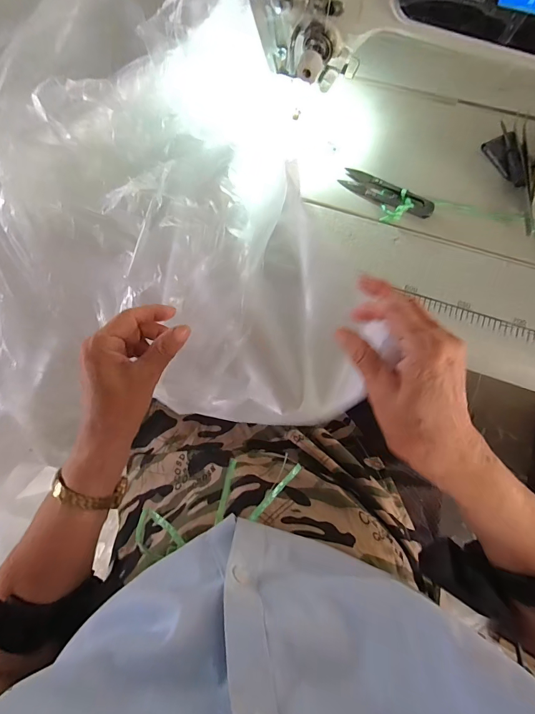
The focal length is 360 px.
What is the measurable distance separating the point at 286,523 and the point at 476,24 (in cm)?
39.5

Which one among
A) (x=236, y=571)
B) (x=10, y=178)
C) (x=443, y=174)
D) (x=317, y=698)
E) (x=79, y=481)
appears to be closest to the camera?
(x=317, y=698)

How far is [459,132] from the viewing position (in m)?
0.380

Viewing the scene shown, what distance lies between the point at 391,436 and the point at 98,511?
238 mm

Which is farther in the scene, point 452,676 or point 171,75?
point 171,75

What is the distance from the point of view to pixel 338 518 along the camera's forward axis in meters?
0.352

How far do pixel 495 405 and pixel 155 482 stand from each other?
82.4cm

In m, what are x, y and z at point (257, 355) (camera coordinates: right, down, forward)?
(-0.009, -0.001, 0.342)

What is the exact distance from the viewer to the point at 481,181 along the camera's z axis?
363mm

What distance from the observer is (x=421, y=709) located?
0.566 feet

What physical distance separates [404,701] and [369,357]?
18.2 centimetres

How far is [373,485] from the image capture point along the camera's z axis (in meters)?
0.420

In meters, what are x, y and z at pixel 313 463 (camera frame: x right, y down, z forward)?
(0.056, 0.128, 0.436)

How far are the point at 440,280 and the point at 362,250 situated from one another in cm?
7.9

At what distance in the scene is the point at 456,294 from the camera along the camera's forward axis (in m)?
0.338

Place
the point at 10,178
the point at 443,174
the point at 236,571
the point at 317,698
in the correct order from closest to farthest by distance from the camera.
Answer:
1. the point at 317,698
2. the point at 236,571
3. the point at 10,178
4. the point at 443,174

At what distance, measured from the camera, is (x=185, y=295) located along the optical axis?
33.2 centimetres

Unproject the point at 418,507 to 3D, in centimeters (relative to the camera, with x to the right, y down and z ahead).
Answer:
(18.5, 18.4, 44.4)

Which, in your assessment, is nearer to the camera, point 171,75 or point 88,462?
point 88,462

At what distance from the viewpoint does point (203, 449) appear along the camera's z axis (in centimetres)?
43.0

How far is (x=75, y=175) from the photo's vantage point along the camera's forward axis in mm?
361

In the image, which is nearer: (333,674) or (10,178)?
(333,674)

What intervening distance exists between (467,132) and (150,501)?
544 millimetres
